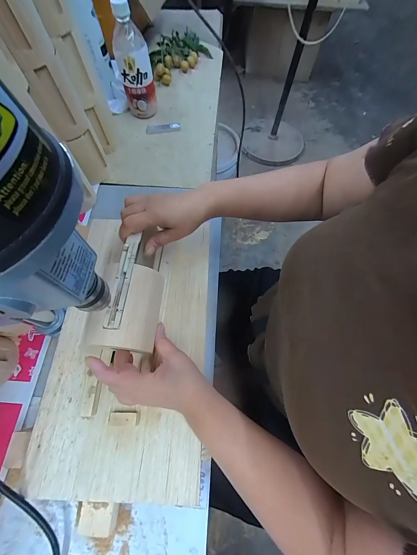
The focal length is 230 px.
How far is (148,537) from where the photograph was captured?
0.886 ft

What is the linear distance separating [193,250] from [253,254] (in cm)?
85.9

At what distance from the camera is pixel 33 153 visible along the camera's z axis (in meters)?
0.08

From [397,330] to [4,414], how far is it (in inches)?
18.58

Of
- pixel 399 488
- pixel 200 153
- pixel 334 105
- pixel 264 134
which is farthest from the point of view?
pixel 334 105

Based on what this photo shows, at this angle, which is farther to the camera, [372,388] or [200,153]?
[200,153]

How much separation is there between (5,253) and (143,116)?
60.1 centimetres

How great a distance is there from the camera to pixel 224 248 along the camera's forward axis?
1.20m

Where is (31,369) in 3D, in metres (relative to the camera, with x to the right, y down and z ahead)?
(-0.265, 0.139, 0.346)

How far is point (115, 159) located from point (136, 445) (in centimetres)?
53.6

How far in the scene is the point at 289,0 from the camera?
165.2 cm

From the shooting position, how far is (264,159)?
4.707ft

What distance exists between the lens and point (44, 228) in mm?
91

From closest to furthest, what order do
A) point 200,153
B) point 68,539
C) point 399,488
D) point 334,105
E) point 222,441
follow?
point 399,488 < point 222,441 < point 68,539 < point 200,153 < point 334,105

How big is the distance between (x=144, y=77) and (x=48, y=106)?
24.5 centimetres

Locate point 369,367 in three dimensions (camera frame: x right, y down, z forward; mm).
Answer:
(106, 60, 153)

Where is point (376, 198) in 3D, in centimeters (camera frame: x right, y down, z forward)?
(14.4, -6.8, 19.9)

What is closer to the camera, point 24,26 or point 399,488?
point 399,488

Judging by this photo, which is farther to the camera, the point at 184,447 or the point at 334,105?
the point at 334,105

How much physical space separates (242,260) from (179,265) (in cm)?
85.7

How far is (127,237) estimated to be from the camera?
0.986ft

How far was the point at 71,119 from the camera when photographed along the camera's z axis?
14.80 inches

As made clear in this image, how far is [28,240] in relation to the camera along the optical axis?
8.7 centimetres
